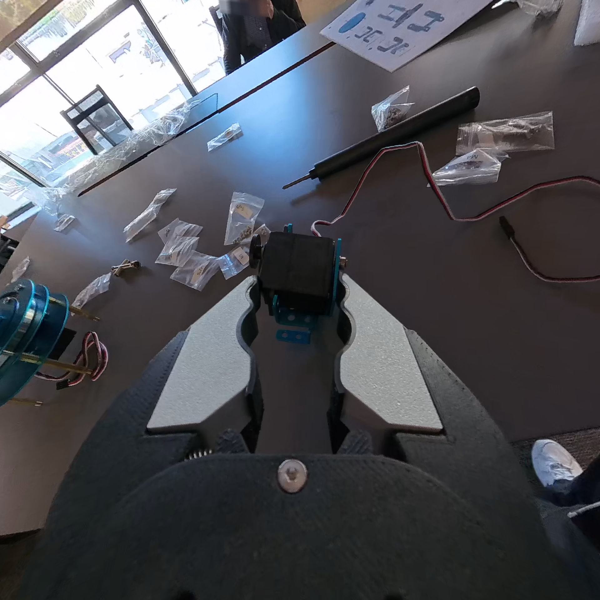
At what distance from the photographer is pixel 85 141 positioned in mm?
2141

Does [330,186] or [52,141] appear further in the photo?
[52,141]

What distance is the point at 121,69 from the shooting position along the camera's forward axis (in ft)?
8.69

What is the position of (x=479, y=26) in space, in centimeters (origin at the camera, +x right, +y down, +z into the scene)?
(20.6, -31.4, 28.9)

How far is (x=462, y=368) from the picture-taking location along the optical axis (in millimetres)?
141

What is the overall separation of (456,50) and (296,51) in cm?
32.5

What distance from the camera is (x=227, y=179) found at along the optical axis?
0.34 m

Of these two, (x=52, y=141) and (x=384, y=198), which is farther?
(x=52, y=141)

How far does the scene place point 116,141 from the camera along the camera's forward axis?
2174mm

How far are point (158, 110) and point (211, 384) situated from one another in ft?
13.32

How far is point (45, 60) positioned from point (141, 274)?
395.0 cm

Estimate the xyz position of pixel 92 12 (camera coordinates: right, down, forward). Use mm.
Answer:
(-1908, -2633, 2309)

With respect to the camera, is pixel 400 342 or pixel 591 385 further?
pixel 591 385

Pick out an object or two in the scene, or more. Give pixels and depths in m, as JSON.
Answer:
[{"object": "black servo motor", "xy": [297, 264], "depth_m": 0.138}, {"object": "blue metal bracket", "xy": [292, 319], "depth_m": 0.151}, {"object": "black screwdriver", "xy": [389, 142], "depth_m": 0.242}, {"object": "blue round assembly", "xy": [22, 337], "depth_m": 0.213}, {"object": "dark table", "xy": [422, 292], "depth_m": 0.170}]

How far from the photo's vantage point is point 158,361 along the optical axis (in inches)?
3.18

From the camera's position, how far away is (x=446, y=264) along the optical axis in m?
0.17

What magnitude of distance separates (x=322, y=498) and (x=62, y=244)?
61.8 centimetres

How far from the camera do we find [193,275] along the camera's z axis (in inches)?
10.60
